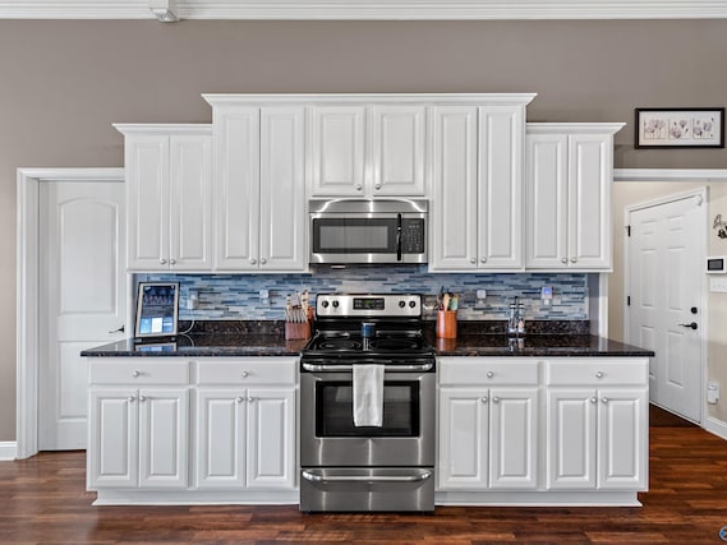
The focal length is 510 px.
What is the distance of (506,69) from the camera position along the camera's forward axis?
3.71 meters

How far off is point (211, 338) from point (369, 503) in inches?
58.3

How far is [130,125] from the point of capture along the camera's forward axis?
328 cm

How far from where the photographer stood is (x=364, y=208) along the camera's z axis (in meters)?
3.30

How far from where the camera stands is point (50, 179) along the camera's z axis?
378cm

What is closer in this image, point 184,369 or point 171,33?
point 184,369

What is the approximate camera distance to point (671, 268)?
491 cm

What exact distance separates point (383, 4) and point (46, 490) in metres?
3.98

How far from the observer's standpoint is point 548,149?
3322 mm

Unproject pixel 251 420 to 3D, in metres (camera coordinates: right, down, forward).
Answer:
(-0.66, 0.86, 2.97)

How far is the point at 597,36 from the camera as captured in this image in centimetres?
372

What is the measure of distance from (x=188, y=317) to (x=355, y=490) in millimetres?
1733

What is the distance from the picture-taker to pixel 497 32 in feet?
12.2

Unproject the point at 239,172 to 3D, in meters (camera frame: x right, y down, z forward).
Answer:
(-0.81, -0.65, 3.31)

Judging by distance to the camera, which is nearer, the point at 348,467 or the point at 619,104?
the point at 348,467

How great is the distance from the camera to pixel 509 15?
3.69 meters

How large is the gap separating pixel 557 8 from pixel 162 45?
2.89m

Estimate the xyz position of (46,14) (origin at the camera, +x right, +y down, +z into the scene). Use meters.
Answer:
(-2.31, -1.88, 3.70)

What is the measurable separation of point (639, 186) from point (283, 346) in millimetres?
4382

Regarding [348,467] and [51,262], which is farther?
[51,262]

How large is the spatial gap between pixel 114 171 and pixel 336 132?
171 centimetres
